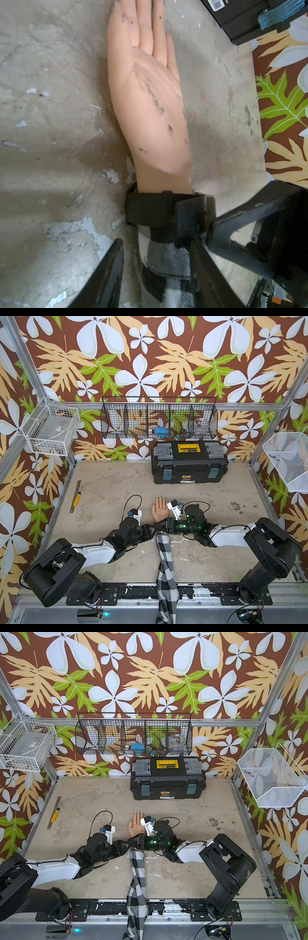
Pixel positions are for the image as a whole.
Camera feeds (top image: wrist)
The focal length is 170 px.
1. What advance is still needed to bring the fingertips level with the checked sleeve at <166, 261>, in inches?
0.3 in
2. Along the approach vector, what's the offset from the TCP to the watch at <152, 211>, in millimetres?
25 mm
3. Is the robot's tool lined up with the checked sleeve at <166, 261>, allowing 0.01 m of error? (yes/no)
No
